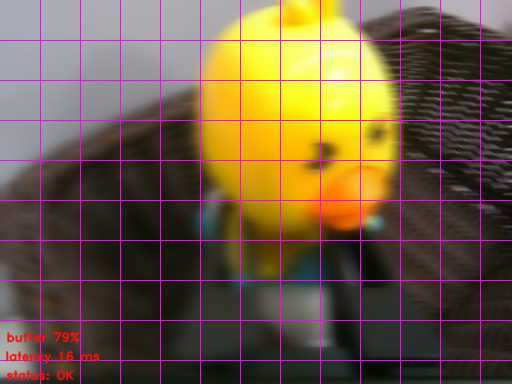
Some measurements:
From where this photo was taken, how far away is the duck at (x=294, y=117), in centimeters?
7.6 centimeters

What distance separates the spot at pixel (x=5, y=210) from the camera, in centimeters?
12.9 centimeters

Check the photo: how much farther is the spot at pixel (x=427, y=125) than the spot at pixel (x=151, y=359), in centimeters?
12.8 centimeters

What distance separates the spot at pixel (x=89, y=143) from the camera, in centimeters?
15.4 centimeters

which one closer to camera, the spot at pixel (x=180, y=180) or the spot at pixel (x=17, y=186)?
The spot at pixel (x=17, y=186)

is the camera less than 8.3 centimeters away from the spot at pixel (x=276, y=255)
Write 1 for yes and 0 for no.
0

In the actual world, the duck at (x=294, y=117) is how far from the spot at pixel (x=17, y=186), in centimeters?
12.1 centimeters

